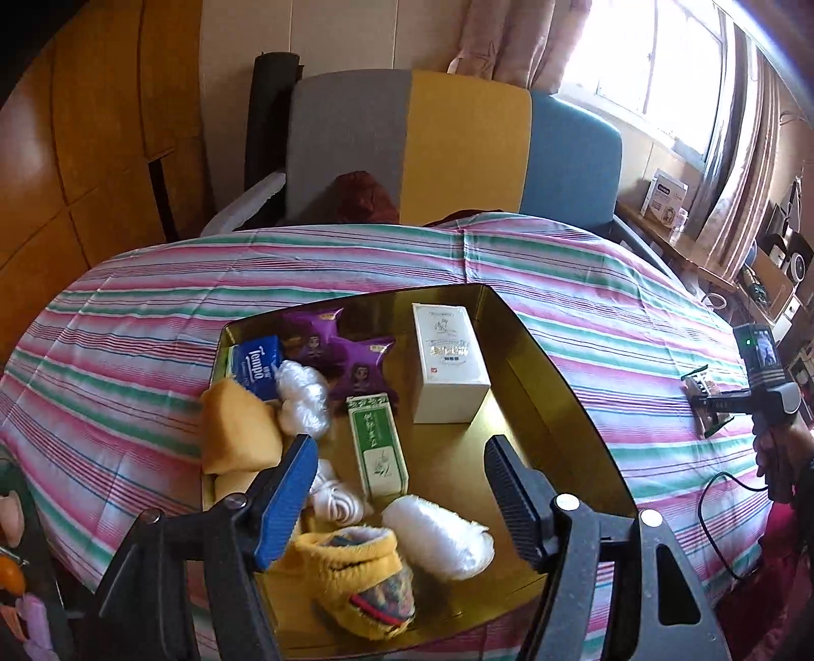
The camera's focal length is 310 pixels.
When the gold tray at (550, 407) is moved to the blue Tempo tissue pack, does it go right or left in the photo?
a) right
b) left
b

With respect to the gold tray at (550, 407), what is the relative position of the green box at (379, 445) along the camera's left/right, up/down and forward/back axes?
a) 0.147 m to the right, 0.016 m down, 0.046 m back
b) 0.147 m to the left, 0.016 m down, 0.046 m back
b

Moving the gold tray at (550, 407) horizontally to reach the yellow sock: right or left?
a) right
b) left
b

